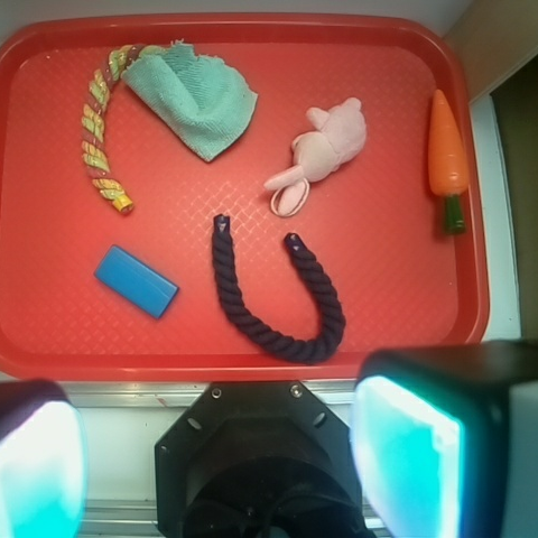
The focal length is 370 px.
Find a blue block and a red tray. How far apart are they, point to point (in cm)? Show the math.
Blue block: at (137, 279), depth: about 27.4 cm
Red tray: at (3, 315), depth: about 28.7 cm
Gap across the image: about 11.4 cm
Depth gap = 28.7 - 27.4 = 1.3 cm
Distance = sqrt(gap across the image^2 + depth gap^2) = sqrt(11.4^2 + 1.3^2) = 11.5 cm
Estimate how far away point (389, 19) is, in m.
0.303
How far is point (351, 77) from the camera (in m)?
0.307
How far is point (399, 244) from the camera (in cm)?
29.4
